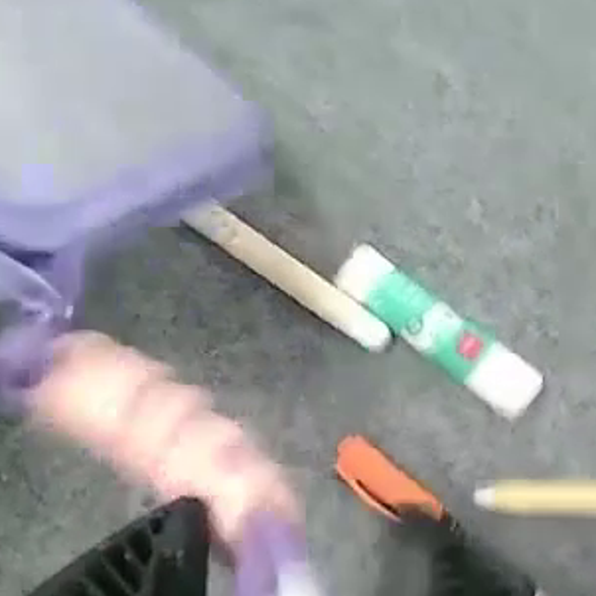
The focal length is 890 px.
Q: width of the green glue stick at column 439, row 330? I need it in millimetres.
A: 20 mm
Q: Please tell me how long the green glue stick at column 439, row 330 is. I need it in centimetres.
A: 8.5 cm
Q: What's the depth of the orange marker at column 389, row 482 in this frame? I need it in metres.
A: 0.300 m
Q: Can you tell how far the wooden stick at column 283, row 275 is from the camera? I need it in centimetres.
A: 32.8 cm
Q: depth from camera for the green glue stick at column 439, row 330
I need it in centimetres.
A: 32.8 cm
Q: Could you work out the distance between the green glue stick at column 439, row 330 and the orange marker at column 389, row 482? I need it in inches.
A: 2.5 in
